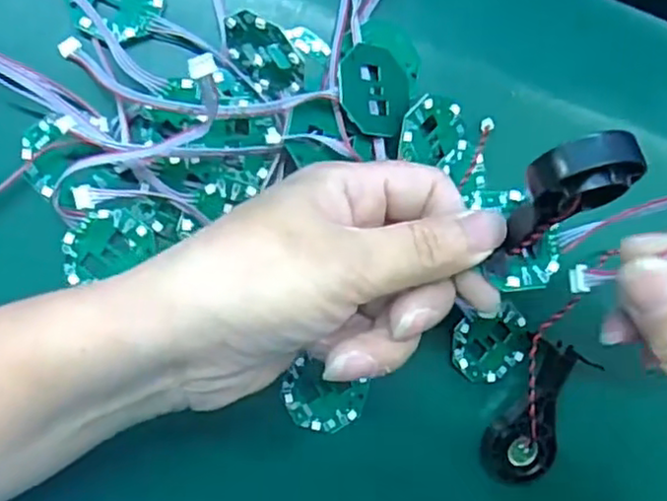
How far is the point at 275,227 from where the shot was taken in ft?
0.640

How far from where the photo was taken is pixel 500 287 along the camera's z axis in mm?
219

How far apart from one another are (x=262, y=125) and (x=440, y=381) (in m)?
0.127

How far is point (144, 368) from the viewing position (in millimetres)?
191

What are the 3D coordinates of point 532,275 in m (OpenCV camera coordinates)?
(0.064, 0.008, 0.222)

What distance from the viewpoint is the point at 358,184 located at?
0.719 ft

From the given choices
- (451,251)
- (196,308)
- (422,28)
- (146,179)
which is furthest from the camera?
(422,28)

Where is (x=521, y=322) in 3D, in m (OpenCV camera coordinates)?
(0.079, 0.031, 0.290)

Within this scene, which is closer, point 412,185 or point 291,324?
point 291,324

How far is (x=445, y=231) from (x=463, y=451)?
12.4 cm

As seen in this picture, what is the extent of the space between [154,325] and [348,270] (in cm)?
5.5

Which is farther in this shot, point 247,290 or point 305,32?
point 305,32

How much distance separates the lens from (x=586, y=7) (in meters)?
0.291

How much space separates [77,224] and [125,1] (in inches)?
3.33

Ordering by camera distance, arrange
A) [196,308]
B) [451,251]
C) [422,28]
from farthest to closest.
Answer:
[422,28]
[451,251]
[196,308]

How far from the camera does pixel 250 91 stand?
0.855 feet

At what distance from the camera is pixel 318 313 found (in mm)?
194

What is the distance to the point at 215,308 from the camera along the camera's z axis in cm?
18.7

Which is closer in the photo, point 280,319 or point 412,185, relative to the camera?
point 280,319

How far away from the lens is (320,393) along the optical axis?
280 millimetres

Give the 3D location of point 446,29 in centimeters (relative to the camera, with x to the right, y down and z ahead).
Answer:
(4.6, -9.0, 28.0)

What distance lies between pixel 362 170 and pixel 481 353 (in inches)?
4.38

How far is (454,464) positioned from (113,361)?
0.163m
